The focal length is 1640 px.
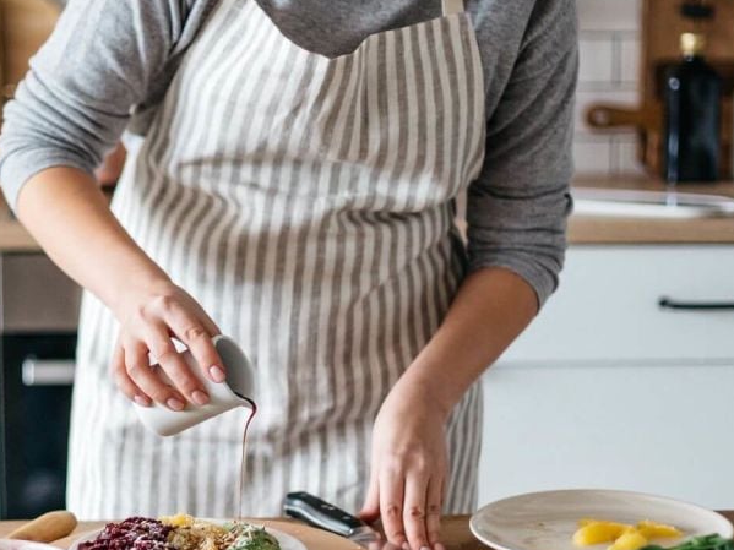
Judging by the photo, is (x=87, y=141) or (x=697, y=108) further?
(x=697, y=108)

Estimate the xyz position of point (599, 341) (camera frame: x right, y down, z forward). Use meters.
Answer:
(0.39, 0.11, 2.79)

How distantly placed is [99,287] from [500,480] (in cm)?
145

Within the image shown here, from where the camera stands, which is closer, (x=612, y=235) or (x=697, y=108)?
(x=612, y=235)

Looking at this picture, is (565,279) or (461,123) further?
(565,279)

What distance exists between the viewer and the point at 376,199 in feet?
5.87

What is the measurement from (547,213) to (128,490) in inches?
21.9

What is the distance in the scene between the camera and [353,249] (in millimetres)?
1803

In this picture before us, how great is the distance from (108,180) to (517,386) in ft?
2.63

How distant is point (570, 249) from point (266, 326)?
105 cm

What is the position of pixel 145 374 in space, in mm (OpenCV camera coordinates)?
(-187, 84, 1372)

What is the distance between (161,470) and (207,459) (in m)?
0.06

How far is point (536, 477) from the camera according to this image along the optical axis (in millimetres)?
2827

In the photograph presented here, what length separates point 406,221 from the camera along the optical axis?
1.83m

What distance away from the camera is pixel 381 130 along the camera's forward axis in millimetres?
1774

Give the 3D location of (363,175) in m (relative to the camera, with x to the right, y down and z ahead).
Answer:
(0.00, -0.11, 1.78)

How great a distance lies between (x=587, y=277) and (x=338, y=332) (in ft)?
3.38

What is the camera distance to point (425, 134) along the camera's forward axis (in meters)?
1.77

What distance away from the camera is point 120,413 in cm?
182

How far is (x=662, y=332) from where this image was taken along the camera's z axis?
280 cm

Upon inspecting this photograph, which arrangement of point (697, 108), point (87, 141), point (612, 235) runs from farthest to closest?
point (697, 108)
point (612, 235)
point (87, 141)

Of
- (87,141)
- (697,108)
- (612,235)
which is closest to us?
(87,141)

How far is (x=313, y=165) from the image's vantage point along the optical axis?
1776 millimetres
